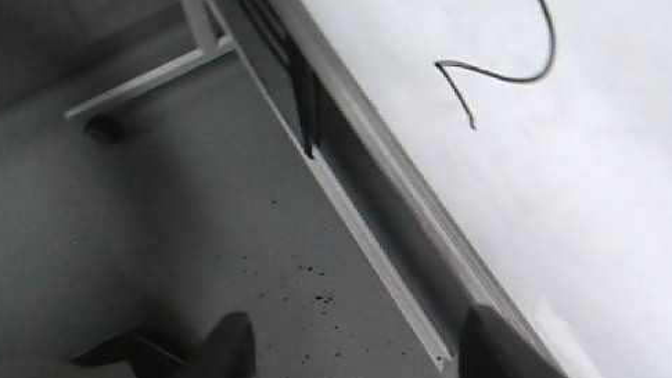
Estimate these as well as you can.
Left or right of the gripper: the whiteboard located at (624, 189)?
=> right
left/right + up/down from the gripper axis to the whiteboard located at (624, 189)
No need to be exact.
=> right by 11 centimeters and down by 3 centimeters
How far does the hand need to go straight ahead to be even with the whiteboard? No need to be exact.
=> about 16 centimeters
